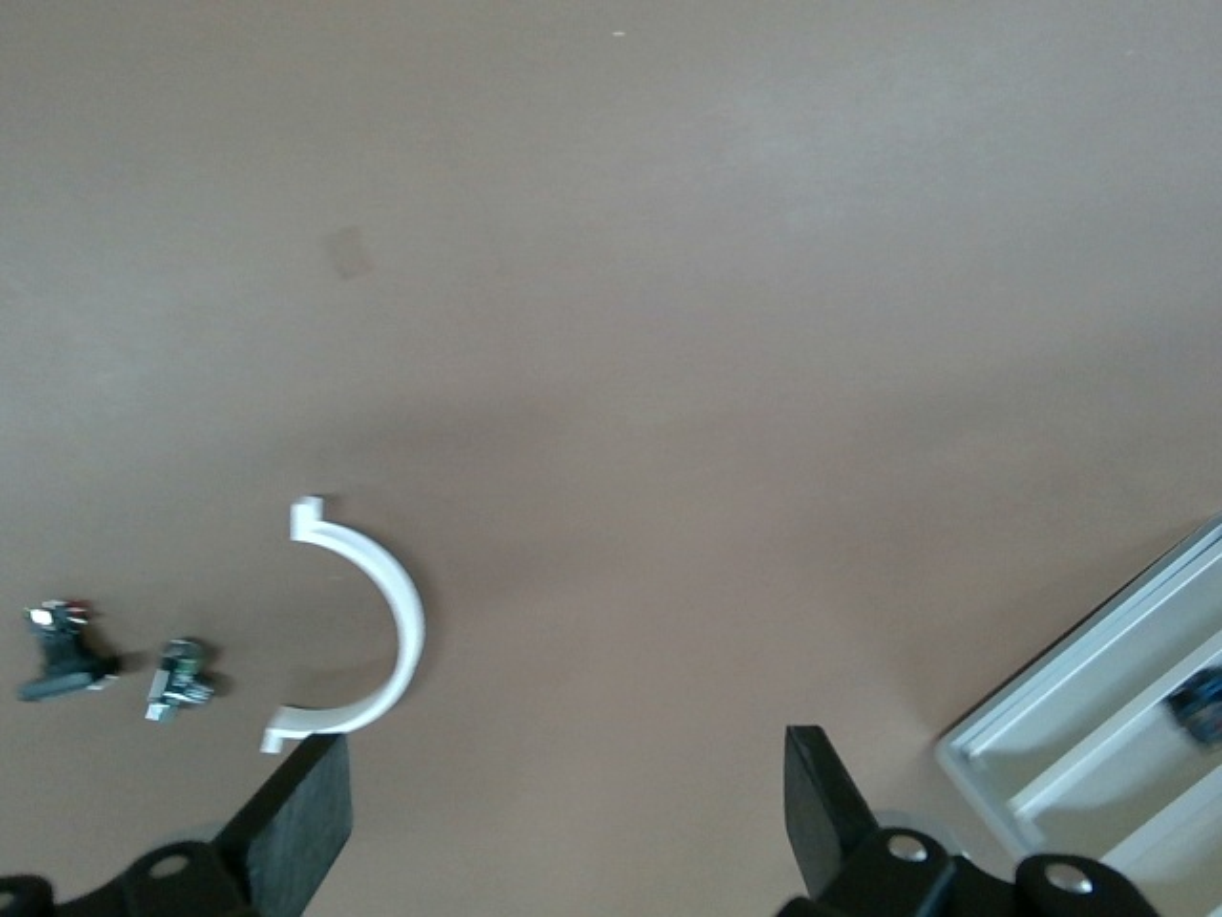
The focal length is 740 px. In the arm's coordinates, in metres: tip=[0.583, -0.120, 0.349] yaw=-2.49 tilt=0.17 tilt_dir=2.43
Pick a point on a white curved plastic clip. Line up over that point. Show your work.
White curved plastic clip: pixel (308, 526)
Spot straight below the gripper: (582, 428)
Error right in the image ≈ -0.188 m
Error up in the image ≈ -0.058 m
Image right, in the arm's axes = (cos(yaw), sin(yaw)) = (cos(-2.49), sin(-2.49)) = (-0.795, -0.606)
Image up, in the arm's axes = (-sin(yaw), cos(yaw)) = (0.606, -0.795)
Move = error right × image right + error up × image up = -0.188 × (-0.795, -0.606) + (-0.058) × (0.606, -0.795) = (0.114, 0.160) m
Goal = tip + move = (0.583, -0.120) + (0.114, 0.160) = (0.697, 0.040) m
Length of the move = √(0.114² + 0.160²) = 0.196 m
Lined up already (within 0.02 m)? 0.196 ≥ 0.02, so no
